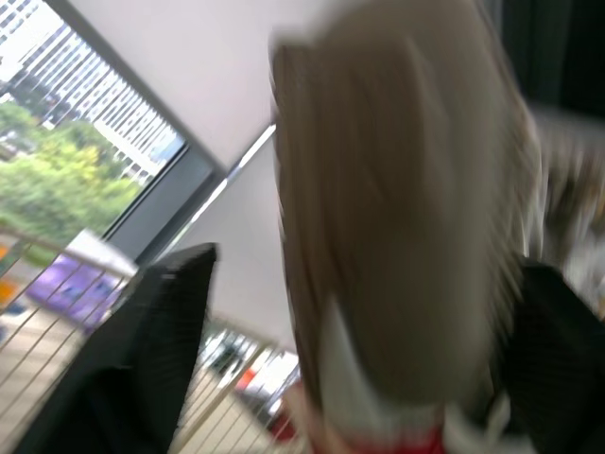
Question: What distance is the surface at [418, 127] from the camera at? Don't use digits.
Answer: Sixty-four millimetres

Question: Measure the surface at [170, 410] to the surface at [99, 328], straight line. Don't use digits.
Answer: Twenty-one millimetres

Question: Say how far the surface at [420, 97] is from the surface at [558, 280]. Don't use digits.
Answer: Forty-four millimetres

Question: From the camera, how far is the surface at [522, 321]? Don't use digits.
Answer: Seventy-one millimetres

